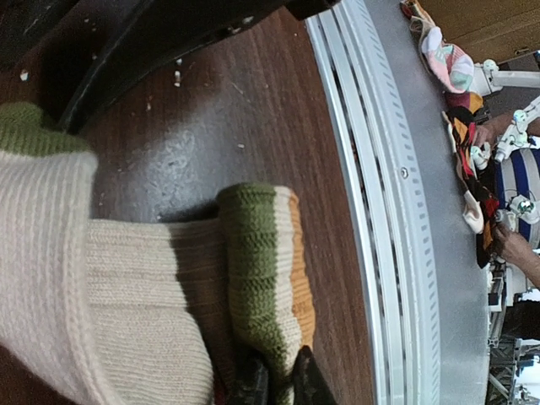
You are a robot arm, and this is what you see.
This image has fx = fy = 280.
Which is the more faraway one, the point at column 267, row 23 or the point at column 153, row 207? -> The point at column 267, row 23.
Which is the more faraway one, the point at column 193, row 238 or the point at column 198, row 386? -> The point at column 193, row 238.
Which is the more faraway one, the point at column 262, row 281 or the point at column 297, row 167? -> The point at column 297, row 167.
